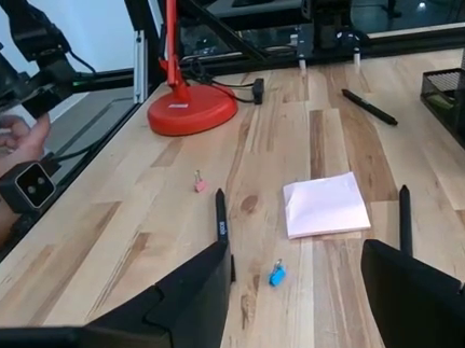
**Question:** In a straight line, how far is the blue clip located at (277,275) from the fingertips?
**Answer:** The blue clip located at (277,275) is 0.186 m away.

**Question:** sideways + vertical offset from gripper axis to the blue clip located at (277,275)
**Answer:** In the gripper frame, pointing the fingers straight at the blue clip located at (277,275) calls for a shift of 0.006 m to the left and 0.109 m down.

